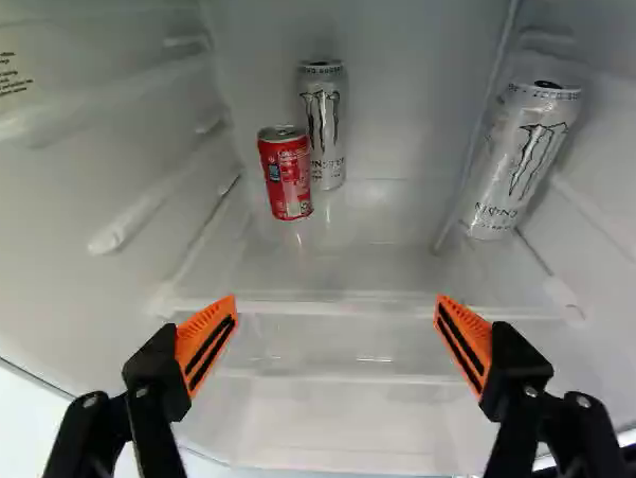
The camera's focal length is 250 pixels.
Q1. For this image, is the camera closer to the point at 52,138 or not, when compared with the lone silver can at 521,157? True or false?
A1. True.

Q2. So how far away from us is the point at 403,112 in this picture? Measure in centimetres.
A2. 35.6 cm.

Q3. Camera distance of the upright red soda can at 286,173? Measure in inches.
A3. 11.1 in.

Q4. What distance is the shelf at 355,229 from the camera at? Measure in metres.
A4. 0.494 m.

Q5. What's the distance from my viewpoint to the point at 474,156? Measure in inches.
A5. 14.8 in.

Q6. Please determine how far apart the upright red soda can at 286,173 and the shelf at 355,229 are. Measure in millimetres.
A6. 244 mm.

